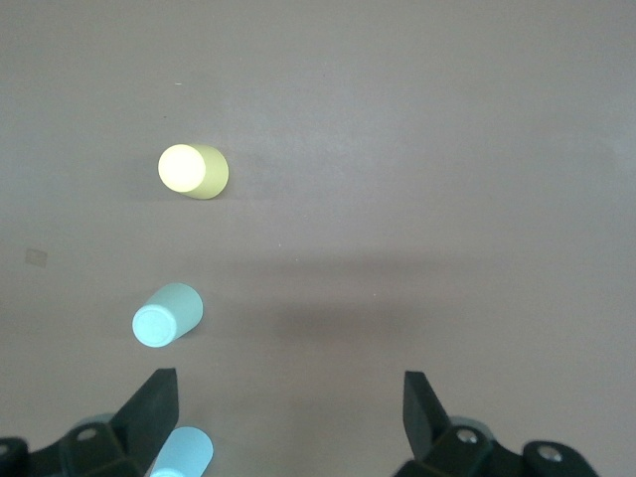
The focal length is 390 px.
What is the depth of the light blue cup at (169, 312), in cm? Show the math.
Physical size ≈ 9.6 cm
Endpoints: (135, 336), (197, 294)
Size in the image = √((197 − 135)² + (336 − 294)²) = 75 px
Distance = focal length × physical size / size in the image = 390 × 9.6 / 75 = 49.9 cm
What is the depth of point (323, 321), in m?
0.562
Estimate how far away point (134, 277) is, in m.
0.555
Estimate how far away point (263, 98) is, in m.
0.524
